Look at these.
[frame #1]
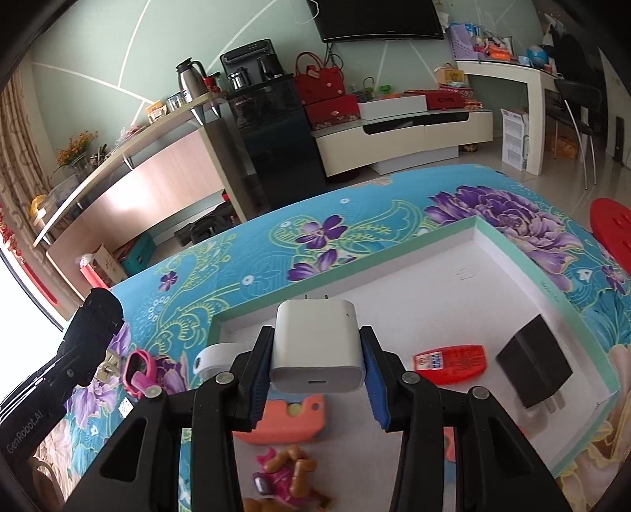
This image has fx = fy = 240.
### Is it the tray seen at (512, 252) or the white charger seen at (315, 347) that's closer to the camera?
The white charger.

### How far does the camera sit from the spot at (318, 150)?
1105 millimetres.

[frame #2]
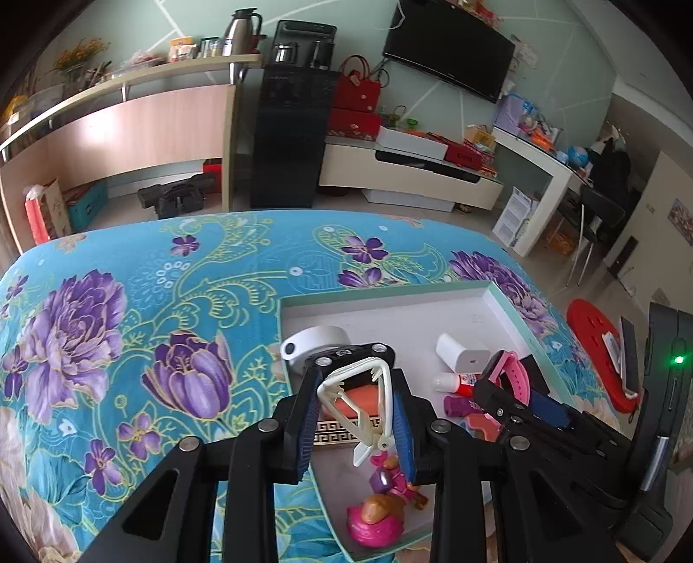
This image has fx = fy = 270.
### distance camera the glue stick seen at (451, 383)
225 millimetres.

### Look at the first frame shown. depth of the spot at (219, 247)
342 millimetres.

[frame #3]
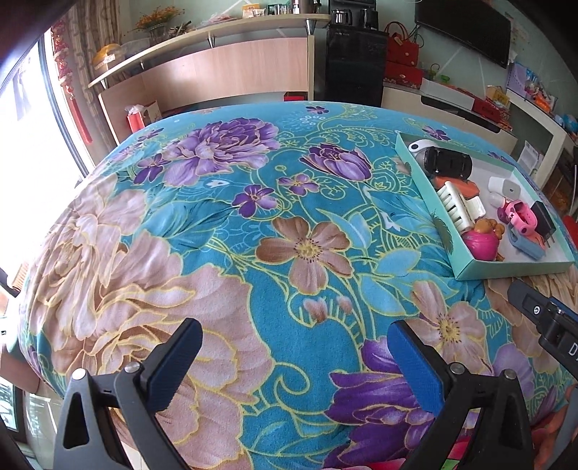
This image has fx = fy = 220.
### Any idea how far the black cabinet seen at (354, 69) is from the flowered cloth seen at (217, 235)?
1261 millimetres.

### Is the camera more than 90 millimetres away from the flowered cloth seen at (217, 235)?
Yep.

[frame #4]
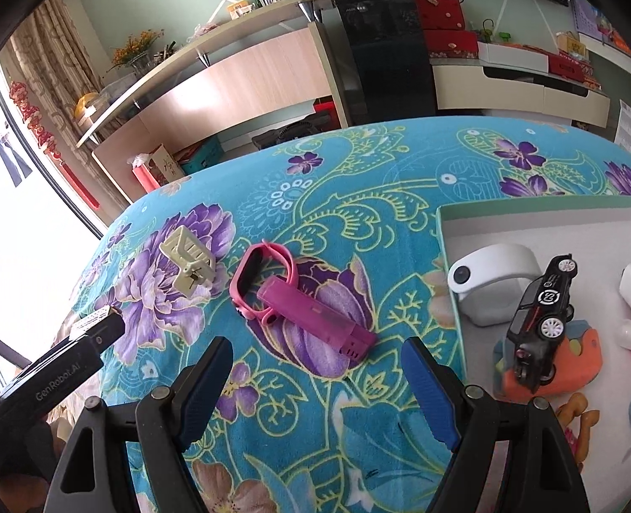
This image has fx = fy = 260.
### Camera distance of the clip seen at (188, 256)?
191 millimetres.

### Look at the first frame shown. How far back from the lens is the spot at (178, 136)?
1159 millimetres.

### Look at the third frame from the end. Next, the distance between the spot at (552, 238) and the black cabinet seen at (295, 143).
2278 millimetres.

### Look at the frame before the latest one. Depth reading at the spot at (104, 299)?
149 millimetres.

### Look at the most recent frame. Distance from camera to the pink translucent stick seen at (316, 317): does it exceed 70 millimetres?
Yep.

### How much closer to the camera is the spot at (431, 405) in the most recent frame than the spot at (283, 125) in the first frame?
896 millimetres.

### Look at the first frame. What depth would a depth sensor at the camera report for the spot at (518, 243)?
192 millimetres.

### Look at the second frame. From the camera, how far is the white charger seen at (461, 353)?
221 millimetres.

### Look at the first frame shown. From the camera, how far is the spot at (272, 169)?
1106 millimetres.

